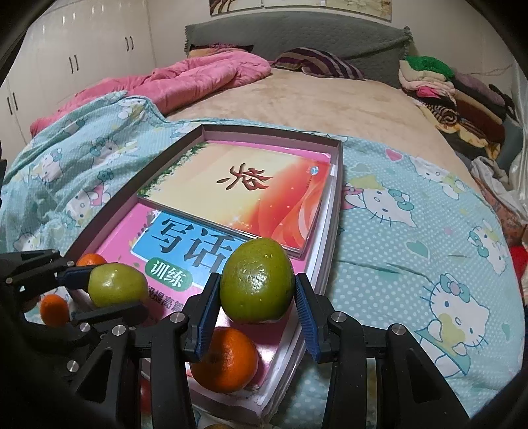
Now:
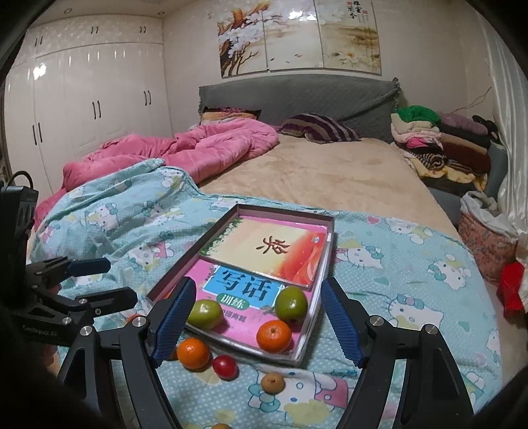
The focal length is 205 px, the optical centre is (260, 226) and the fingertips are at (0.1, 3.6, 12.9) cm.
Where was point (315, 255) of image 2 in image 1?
[312, 195]
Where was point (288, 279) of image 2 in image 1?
[264, 234]
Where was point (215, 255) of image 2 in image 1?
[156, 196]
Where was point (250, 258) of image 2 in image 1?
[206, 197]
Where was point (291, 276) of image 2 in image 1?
[270, 229]
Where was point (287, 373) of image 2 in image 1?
out of view
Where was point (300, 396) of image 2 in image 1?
out of view
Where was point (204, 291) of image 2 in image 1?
[132, 254]
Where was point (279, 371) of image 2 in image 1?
out of view
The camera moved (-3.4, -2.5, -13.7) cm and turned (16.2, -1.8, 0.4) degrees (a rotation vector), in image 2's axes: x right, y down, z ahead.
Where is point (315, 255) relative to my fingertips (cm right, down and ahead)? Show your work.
In image 1: (312, 195)
Lens distortion: small
Without the rotation = (312, 195) rotated by (-16.2, 1.8, -0.4) degrees = (319, 253)
Shift in x = 319 − 315 = 4 px, too small to triangulate
Depth ≈ 33.6 cm
Right of the camera ≈ 9.3 cm
Down from the camera ≈ 5.1 cm
Offset = (right, down, depth) − fingertips = (9.3, 5.1, 33.6) − (0.1, 3.6, 12.9) = (9.2, 1.5, 20.7) cm
If I closed now, would that point be between the fingertips? no
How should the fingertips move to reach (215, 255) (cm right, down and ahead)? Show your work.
In image 1: (156, 196)
Lens distortion: too large to triangulate
Depth ≈ 35.3 cm
Right of the camera ≈ -8.0 cm
Down from the camera ≈ 5.3 cm
Offset = (right, down, depth) − fingertips = (-8.0, 5.3, 35.3) − (0.1, 3.6, 12.9) = (-8.1, 1.7, 22.4) cm
If I closed now, would that point be between the fingertips? no
